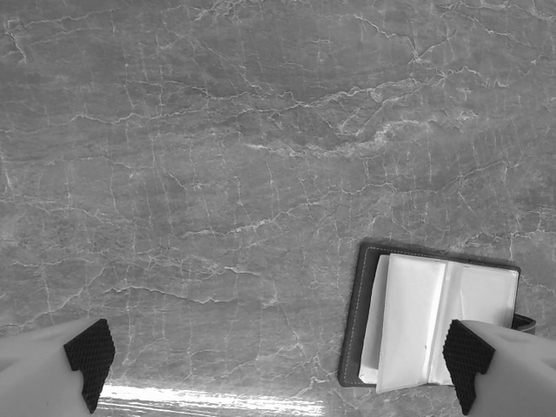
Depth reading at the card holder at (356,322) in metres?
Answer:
0.242 m.
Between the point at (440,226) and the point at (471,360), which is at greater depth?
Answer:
The point at (440,226).
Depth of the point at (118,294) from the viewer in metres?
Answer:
0.197 m.
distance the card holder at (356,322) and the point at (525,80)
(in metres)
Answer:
0.251 m.
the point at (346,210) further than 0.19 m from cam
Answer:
Yes.
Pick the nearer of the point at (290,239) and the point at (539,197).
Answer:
The point at (290,239).
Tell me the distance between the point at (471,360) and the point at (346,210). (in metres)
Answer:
0.162 m.
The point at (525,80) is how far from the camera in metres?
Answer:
0.289 m.
